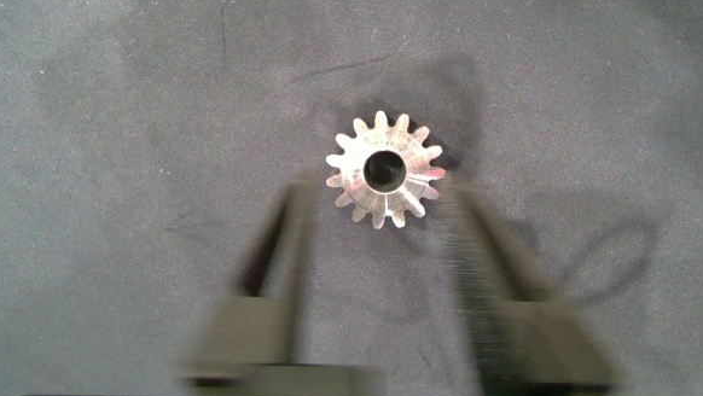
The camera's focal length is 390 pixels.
Input: Estimate the distance from the camera to the small silver toothed gear seen at (385,169).
[A] 106 millimetres
[B] 150 millimetres
[C] 213 millimetres
Output: B
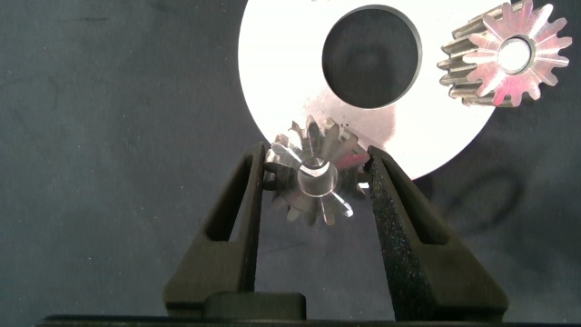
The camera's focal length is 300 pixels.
Input: Estimate the distance from the camera to the planetary gear seen at (316,178).
[A] 108 millimetres
[B] 55 millimetres
[C] 28 millimetres
Output: A
